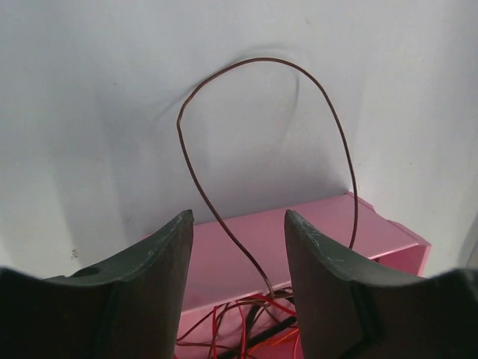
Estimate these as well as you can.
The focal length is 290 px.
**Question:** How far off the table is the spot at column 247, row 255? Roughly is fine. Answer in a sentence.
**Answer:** Relative to the table, the height of the spot at column 247, row 255 is 46 millimetres.

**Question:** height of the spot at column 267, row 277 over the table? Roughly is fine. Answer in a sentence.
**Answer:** Measured up from the table, the spot at column 267, row 277 is at 66 millimetres.

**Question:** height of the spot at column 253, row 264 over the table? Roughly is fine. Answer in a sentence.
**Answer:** Measured up from the table, the spot at column 253, row 264 is at 54 millimetres.

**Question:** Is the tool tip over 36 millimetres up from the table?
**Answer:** Yes.

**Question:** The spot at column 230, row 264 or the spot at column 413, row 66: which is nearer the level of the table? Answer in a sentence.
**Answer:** Of the spot at column 230, row 264 and the spot at column 413, row 66, the spot at column 413, row 66 is lower.

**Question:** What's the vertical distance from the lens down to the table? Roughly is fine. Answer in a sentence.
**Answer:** The camera is 173 millimetres above the table.

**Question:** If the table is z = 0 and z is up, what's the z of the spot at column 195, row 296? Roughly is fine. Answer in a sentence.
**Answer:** Relative to the table, the height of the spot at column 195, row 296 is 66 millimetres.

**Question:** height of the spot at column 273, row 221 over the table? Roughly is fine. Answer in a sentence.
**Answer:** The spot at column 273, row 221 is 17 millimetres above the table.

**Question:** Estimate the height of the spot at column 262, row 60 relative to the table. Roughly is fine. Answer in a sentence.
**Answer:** Measured up from the table, the spot at column 262, row 60 is at 0 millimetres.

